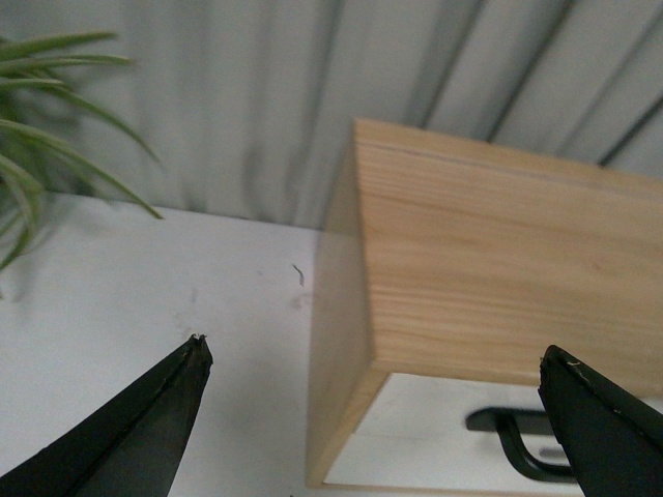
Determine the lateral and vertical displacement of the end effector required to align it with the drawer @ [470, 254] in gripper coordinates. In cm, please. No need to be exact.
9 centimeters right / 7 centimeters down
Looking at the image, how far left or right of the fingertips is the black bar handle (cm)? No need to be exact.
9 centimeters right
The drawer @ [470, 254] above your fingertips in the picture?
yes
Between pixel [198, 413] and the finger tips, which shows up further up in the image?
the finger tips
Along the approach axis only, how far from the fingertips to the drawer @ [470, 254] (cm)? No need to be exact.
17 centimeters
